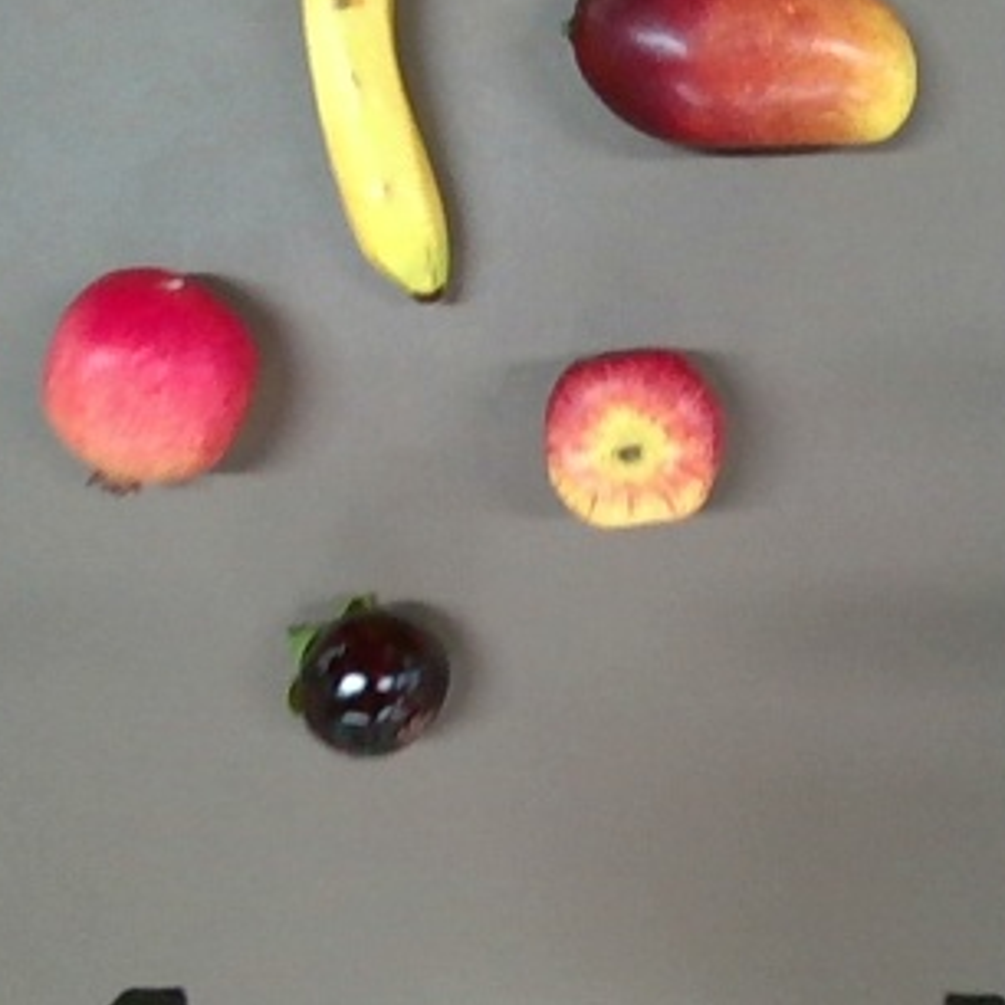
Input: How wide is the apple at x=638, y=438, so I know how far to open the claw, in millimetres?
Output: 64 millimetres
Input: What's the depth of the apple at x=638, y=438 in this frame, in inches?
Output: 17.7 inches
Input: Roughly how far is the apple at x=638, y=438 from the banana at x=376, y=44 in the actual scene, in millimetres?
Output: 168 millimetres
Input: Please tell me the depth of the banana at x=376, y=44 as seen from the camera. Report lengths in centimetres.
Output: 44.8 centimetres
